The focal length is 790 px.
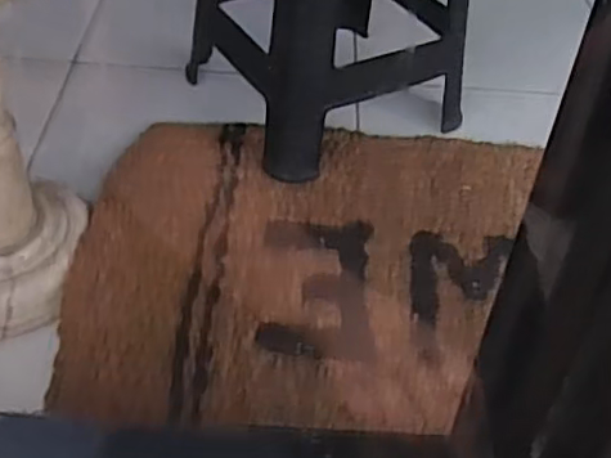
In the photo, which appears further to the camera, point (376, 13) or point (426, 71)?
point (376, 13)

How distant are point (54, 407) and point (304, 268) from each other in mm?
349

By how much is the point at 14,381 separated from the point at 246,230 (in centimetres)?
34.7

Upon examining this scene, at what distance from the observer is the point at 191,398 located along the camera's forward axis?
0.911 meters

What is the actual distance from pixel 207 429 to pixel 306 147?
0.437 metres

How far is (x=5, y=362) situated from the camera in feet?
3.123

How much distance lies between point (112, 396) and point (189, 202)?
0.317 meters

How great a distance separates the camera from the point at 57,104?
1.315 metres

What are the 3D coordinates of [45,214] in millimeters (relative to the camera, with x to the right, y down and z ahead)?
(-340, -20, 1037)

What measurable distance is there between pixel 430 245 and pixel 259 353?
11.39 inches

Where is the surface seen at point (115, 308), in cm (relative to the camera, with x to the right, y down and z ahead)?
(-23.2, 9.6, 97.5)

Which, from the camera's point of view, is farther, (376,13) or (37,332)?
(376,13)

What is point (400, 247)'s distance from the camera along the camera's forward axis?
1089 mm

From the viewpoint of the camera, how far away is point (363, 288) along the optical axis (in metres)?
1.034

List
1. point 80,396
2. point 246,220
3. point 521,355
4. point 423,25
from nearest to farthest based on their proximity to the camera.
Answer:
point 521,355, point 80,396, point 246,220, point 423,25

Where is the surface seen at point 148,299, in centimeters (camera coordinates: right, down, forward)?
(-19.6, 8.6, 99.5)

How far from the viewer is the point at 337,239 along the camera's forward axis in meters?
1.089

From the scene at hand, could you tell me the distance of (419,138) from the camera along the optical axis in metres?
1.263

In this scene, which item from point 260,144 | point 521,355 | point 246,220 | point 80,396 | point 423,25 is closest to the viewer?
point 521,355

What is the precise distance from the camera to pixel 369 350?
3.171 feet

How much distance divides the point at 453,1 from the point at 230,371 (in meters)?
0.622

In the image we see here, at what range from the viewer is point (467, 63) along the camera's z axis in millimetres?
1227

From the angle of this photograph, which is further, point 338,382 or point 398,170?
point 398,170
